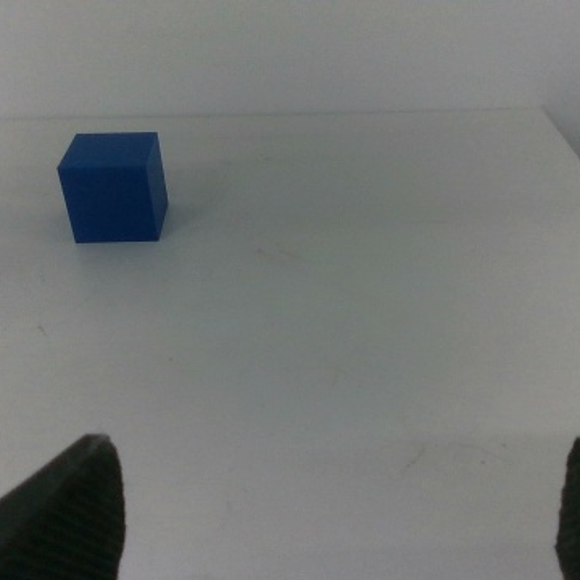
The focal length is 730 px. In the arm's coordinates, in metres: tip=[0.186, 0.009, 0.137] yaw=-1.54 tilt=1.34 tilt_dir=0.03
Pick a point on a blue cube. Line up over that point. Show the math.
Blue cube: at (111, 186)
Spot straight below the gripper: below the image
Error right in the image ≈ -0.122 m
Error up in the image ≈ 0.313 m
Image right, in the arm's axes = (cos(yaw), sin(yaw)) = (cos(-1.54), sin(-1.54)) = (0.031, -1.000)
Image up, in the arm's axes = (-sin(yaw), cos(yaw)) = (1.000, 0.031)
Move = error right * image right + error up * image up = -0.122 * (0.031, -1.000) + 0.313 * (1.000, 0.031) = (0.309, 0.132) m
Goal = tip + move = (0.186, 0.009) + (0.309, 0.132) = (0.495, 0.141) m
Length of the move = sqrt(0.309^2 + 0.132^2) = 0.336 m
Lined up before the move (within 0.02 m)? 0.336 >= 0.02, so no
